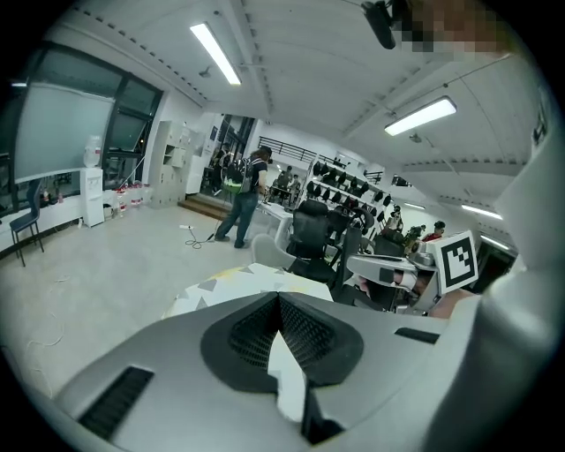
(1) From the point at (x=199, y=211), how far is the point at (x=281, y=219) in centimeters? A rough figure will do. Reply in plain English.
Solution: The Euclidean distance from the point at (x=199, y=211) to the point at (x=281, y=219) measures 224 centimeters.
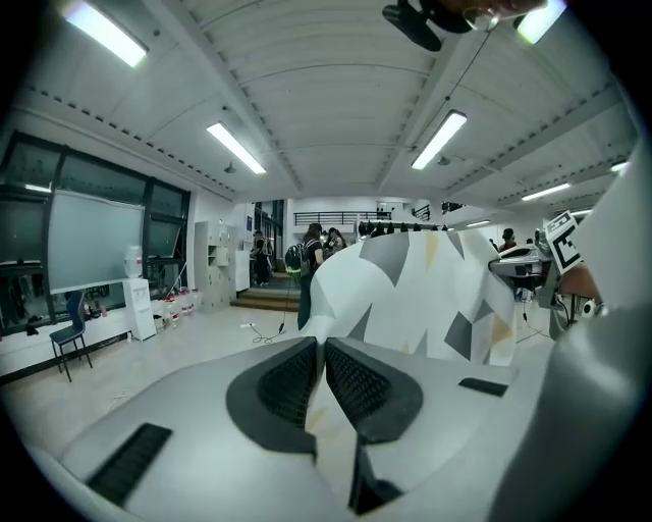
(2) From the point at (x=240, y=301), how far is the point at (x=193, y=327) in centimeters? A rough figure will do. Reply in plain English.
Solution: The Euclidean distance from the point at (x=240, y=301) to the point at (x=193, y=327) measures 141 centimeters.
